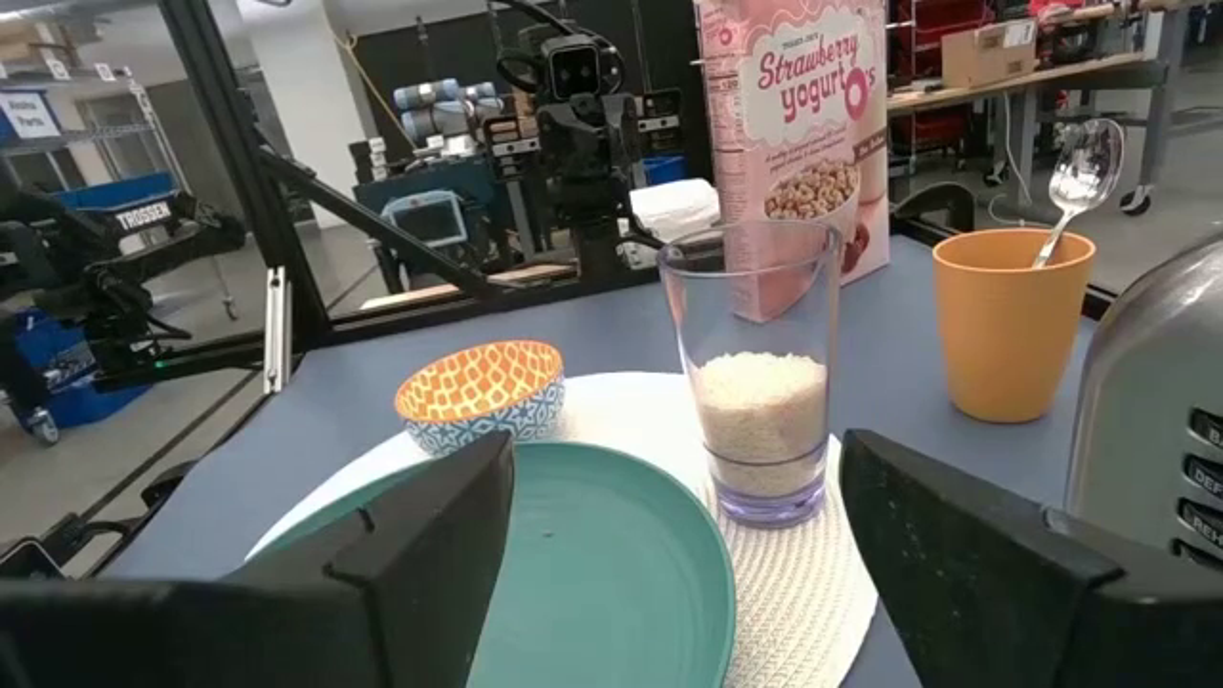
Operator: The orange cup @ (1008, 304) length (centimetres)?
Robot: It's 11.7 cm long.
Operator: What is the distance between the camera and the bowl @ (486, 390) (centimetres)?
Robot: Depth: 44.3 cm.
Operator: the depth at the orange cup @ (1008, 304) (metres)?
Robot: Estimated at 0.333 m.
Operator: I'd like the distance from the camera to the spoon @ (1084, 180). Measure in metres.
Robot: That's 0.346 m.
